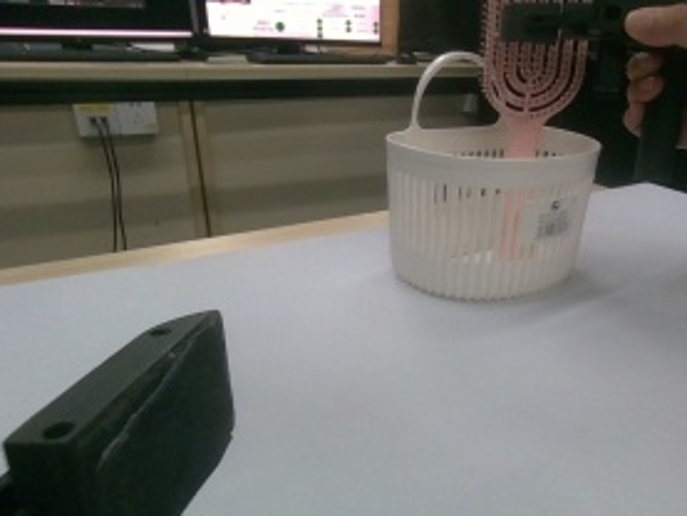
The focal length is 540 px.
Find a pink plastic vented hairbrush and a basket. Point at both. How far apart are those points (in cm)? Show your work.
Pink plastic vented hairbrush: at (531, 70), depth ≈ 35.7 cm
Basket: at (484, 209), depth ≈ 34.0 cm
Offset across the image ≈ 10.1 cm
Depth offset = 35.7 − 34.0 = 1.7 cm
Distance = √(offset across the image² + depth offset²) = √(10.1² + 1.7²) = 10.2 cm
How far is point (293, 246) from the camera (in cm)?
44.6
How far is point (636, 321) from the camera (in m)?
0.360
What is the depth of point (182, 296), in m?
0.361
